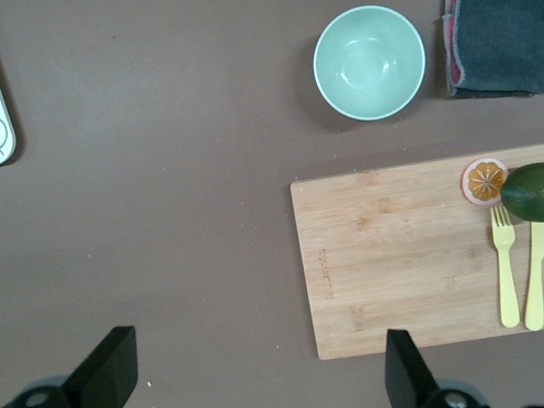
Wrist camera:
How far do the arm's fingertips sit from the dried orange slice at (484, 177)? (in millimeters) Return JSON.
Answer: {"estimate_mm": 420}
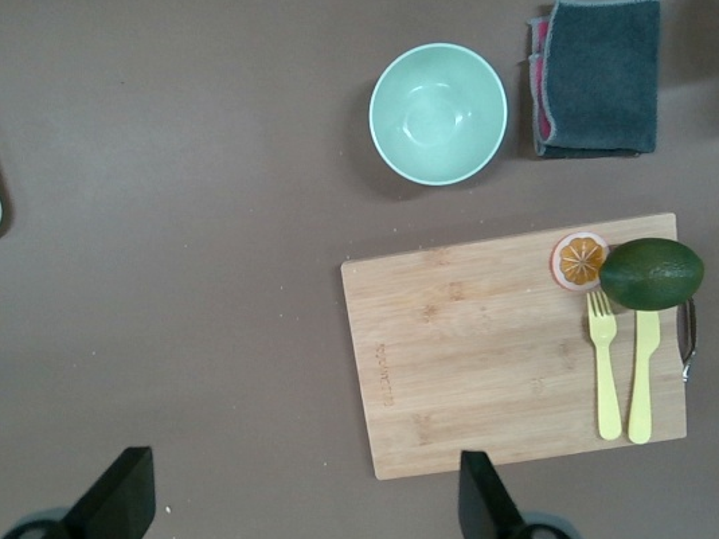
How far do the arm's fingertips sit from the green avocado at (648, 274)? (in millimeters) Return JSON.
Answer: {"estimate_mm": 401}
